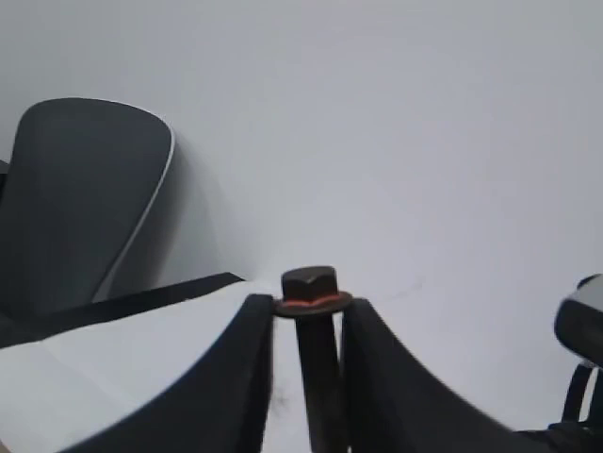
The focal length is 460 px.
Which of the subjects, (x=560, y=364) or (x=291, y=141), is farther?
(x=291, y=141)

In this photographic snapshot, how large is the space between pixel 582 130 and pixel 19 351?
68.6 centimetres

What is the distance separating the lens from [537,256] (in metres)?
0.592

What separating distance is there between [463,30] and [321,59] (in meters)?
0.216

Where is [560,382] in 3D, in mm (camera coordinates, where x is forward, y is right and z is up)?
(586, 322, -220)

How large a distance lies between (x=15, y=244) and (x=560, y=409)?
1048 mm

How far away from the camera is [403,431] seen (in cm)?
6.4

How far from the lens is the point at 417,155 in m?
0.665

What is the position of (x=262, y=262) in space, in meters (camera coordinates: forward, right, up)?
(0.840, -0.072, -0.102)

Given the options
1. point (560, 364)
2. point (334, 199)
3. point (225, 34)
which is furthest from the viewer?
point (225, 34)

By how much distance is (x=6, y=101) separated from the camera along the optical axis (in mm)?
1272

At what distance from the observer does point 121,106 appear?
3.214 ft

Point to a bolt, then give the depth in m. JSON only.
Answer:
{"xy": [318, 387], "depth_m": 0.113}

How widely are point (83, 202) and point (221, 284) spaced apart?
34.3 centimetres

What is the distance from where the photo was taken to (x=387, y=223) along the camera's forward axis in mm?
699

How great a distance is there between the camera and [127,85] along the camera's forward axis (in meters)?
1.000

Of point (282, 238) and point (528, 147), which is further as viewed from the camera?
point (282, 238)

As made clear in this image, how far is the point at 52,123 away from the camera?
103.9 cm
